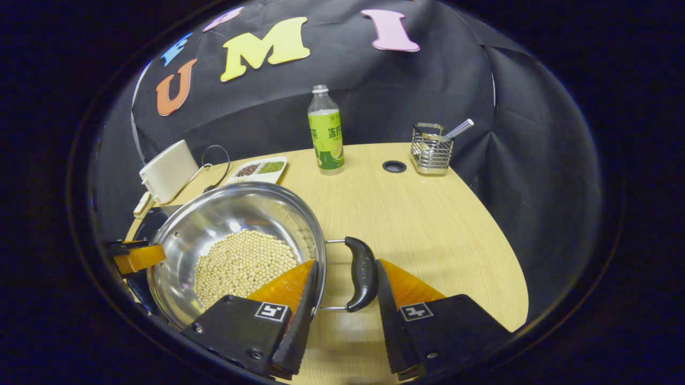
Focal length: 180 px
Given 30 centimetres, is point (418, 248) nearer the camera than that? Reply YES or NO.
YES
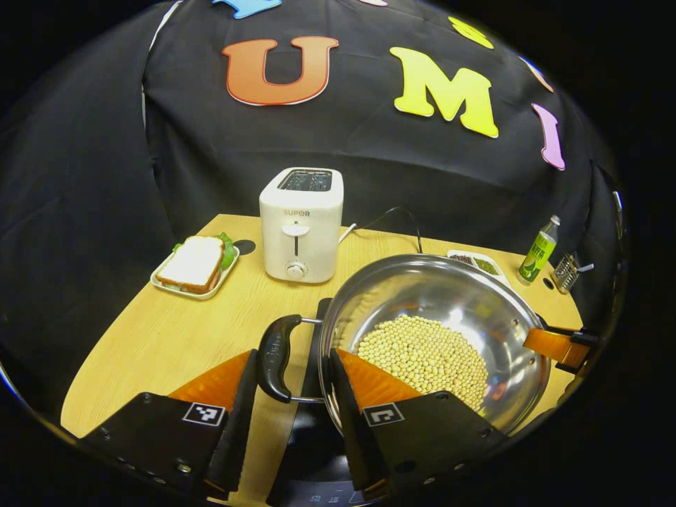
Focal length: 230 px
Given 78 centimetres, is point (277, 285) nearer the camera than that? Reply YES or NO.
YES
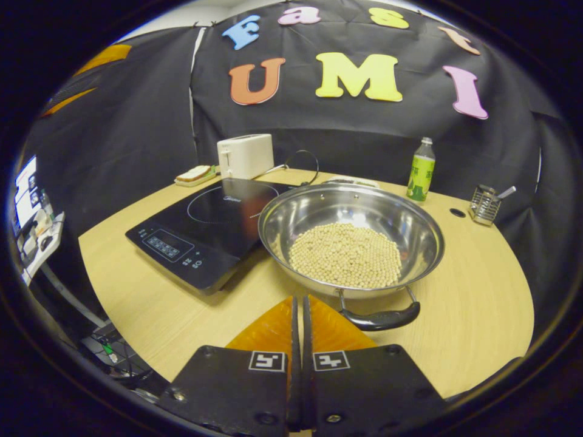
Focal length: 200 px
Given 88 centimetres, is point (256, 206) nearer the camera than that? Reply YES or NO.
YES
